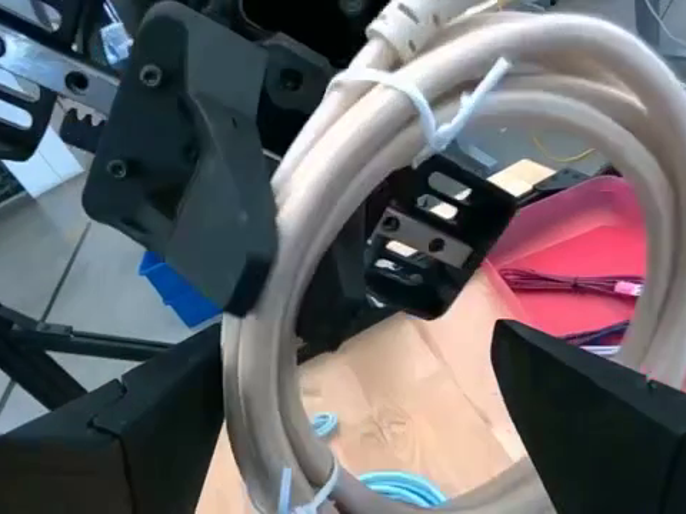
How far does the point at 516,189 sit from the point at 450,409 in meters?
0.397

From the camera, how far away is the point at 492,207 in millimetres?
169

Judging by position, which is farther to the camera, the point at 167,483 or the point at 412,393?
the point at 412,393

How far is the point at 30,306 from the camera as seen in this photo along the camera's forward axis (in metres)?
3.268

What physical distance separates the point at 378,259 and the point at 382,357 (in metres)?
0.421

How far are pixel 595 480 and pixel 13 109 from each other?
0.165 m

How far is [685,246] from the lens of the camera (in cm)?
11.2

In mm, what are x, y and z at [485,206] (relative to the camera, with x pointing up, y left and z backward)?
(18, -51, -170)

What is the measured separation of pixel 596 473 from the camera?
75 mm

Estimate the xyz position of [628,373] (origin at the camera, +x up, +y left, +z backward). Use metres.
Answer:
(-0.019, -0.047, -0.079)

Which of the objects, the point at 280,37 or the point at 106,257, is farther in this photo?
the point at 106,257

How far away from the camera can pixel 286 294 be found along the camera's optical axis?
80 millimetres

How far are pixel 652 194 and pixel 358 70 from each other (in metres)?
0.073

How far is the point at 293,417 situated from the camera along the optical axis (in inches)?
3.54

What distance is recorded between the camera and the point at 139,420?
0.061m

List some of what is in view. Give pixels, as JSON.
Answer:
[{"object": "coil", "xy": [485, 129]}]

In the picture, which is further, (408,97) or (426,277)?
(426,277)

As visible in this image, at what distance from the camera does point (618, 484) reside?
0.231ft
